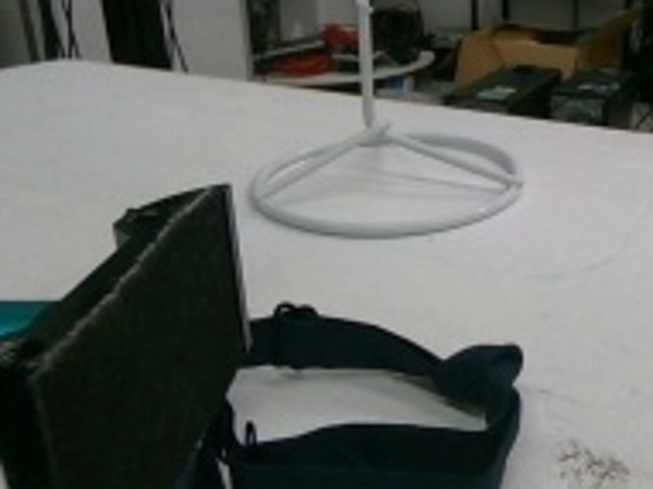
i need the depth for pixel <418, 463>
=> It's about 18.0 centimetres away.
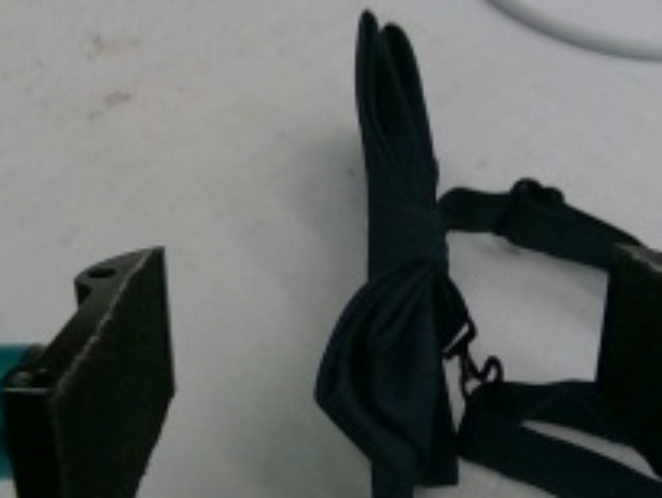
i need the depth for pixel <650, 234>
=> It's about 19.5 centimetres away.
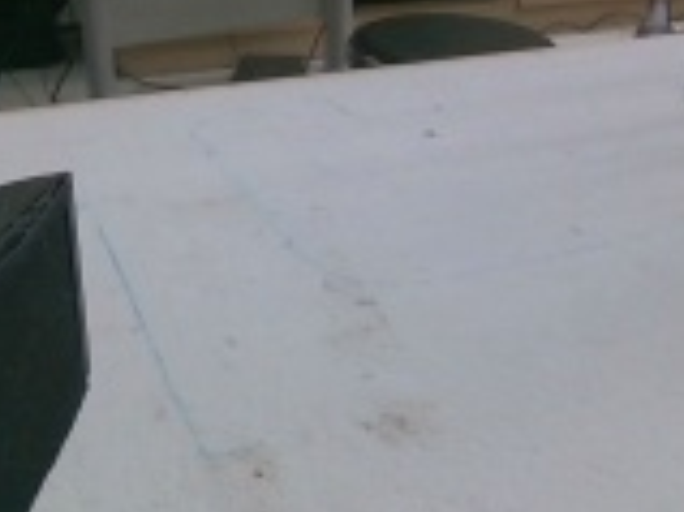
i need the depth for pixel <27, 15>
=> It's about 249.0 centimetres away.
